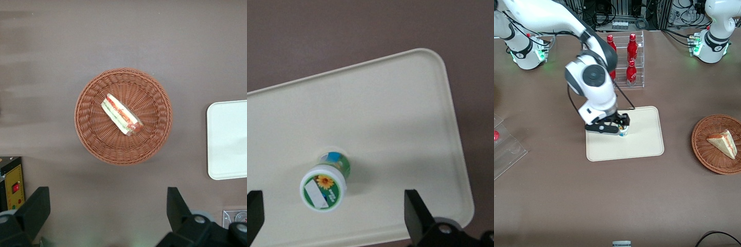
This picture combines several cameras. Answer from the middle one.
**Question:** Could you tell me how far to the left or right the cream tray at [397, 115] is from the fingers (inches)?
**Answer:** 3.0 in to the right

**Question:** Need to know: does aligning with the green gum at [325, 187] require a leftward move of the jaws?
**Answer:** yes

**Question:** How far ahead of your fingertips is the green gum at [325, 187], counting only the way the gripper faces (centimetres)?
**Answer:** 12.2 cm

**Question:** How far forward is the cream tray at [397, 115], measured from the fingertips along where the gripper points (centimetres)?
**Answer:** 19.7 cm

